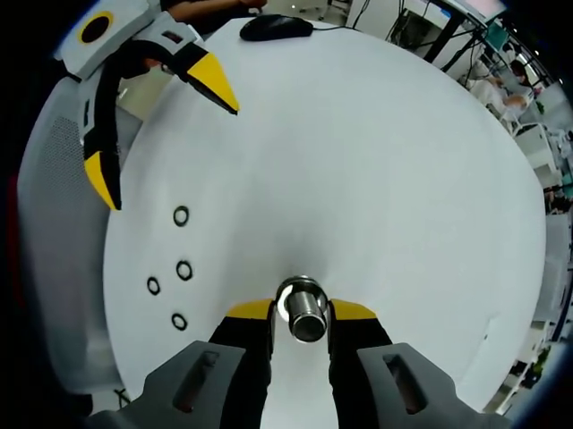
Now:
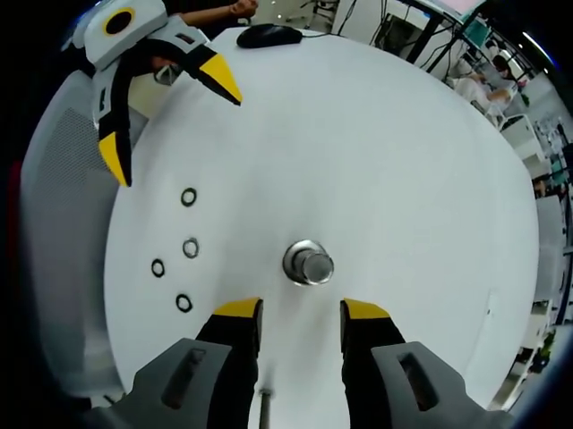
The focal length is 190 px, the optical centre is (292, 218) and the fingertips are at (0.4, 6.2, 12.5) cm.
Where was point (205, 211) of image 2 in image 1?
[199, 230]
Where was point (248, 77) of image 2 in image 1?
[250, 75]
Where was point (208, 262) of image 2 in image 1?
[202, 282]
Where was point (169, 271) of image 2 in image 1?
[164, 289]
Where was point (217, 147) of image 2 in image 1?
[212, 160]
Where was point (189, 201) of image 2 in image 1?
[182, 221]
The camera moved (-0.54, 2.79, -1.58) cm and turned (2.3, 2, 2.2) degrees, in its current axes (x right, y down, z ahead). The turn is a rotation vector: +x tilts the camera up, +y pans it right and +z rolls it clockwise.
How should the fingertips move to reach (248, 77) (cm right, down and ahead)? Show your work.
Same point in image 1: (250, 75)
Lens distortion: too large to triangulate
Depth by eye ≈ 19.4 cm
Right of the camera ≈ -5.8 cm
Down from the camera ≈ -18.6 cm
Offset = (right, down, depth) - fingertips = (-5.8, -18.6, 19.4) - (0.4, 6.2, 12.5) = (-6.2, -24.8, 6.9) cm
Would the fingertips close on that exact spot? no
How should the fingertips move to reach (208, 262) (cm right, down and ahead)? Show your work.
Same point in image 1: (202, 282)
Lens distortion: too large to triangulate
Depth by eye ≈ 15.3 cm
Right of the camera ≈ -7.5 cm
Down from the camera ≈ 3.9 cm
Offset = (right, down, depth) - fingertips = (-7.5, 3.9, 15.3) - (0.4, 6.2, 12.5) = (-7.9, -2.3, 2.8) cm
Would the fingertips close on that exact spot? no
